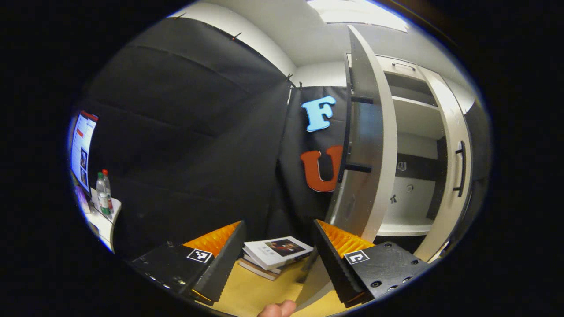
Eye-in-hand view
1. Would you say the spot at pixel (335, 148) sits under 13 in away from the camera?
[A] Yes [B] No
B
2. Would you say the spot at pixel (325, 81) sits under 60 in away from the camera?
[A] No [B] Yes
B
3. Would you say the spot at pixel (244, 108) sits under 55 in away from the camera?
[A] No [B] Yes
B
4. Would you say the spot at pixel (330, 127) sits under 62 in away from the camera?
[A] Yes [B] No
A
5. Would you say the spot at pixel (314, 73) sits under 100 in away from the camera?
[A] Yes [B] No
A
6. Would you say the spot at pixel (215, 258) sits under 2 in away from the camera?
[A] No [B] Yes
A
